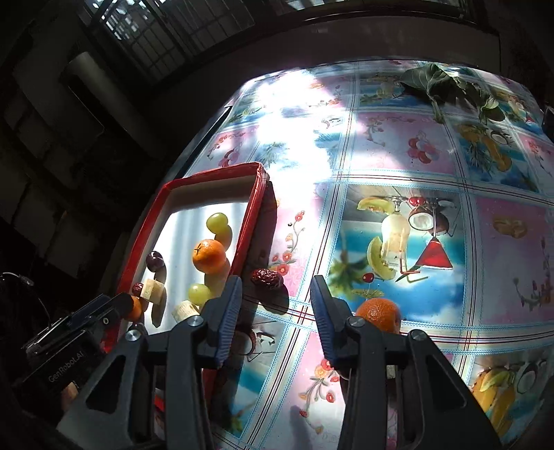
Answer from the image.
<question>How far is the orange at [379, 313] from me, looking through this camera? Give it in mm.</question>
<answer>116 millimetres, roughly.</answer>
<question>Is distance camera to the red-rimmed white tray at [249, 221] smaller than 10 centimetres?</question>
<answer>No</answer>
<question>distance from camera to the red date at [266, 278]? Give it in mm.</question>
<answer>Approximately 176 millimetres.</answer>
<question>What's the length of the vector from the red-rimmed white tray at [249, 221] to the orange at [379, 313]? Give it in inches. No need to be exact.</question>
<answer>About 6 inches.</answer>
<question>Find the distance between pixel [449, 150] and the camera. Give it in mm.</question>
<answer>Its depth is about 176 millimetres.</answer>
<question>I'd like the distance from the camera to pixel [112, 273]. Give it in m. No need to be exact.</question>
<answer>That's 1.29 metres.</answer>
